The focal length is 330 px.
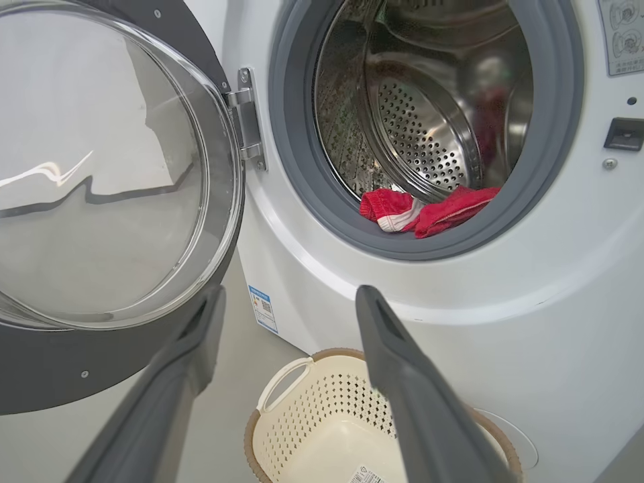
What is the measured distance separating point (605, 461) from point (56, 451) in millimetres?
740

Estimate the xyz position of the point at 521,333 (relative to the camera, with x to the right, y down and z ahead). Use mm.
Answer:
(195, 91, 350)

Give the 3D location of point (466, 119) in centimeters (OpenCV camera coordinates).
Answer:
(26.6, -22.7, 64.9)

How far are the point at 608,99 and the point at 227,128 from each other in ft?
1.27

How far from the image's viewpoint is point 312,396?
0.50 metres

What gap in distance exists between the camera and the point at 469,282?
0.38 meters

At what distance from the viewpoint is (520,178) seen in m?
0.30

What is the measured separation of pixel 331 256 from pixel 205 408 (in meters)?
0.35

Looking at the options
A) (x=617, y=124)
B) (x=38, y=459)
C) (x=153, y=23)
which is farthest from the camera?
(x=38, y=459)

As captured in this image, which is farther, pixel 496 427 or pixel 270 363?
pixel 270 363

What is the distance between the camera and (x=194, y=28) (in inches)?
14.91

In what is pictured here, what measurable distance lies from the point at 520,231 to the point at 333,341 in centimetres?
33.7

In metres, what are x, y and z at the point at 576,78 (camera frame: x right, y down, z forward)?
(0.181, -0.117, 0.252)

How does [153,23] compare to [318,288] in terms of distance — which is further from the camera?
[318,288]

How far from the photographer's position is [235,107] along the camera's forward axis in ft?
1.45

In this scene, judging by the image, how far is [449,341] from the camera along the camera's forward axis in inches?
16.20

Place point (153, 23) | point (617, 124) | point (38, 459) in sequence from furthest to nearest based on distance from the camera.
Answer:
point (38, 459) > point (153, 23) > point (617, 124)

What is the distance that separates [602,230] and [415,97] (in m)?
0.46

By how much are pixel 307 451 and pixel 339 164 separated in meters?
0.44

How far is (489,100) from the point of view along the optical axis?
60.3 cm

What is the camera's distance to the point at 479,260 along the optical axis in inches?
14.29

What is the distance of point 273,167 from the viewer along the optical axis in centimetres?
49.0
